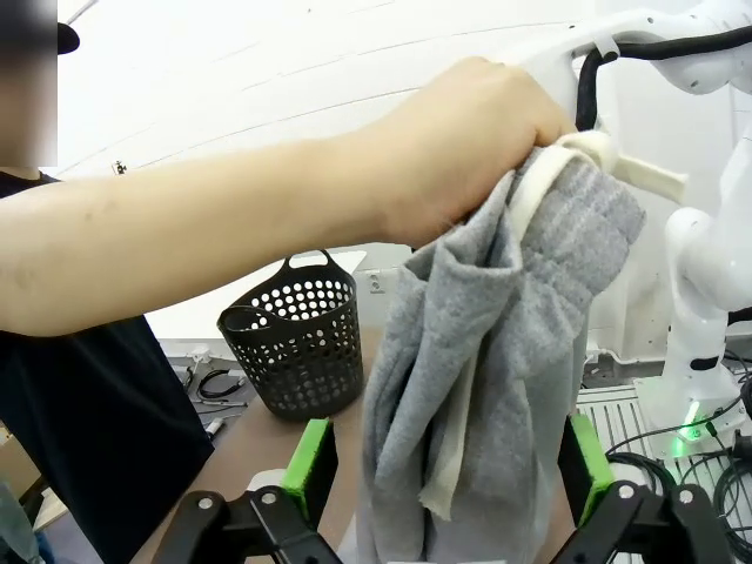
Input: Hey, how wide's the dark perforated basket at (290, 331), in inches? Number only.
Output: 8.4
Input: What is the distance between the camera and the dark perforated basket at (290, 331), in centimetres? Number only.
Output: 61.4
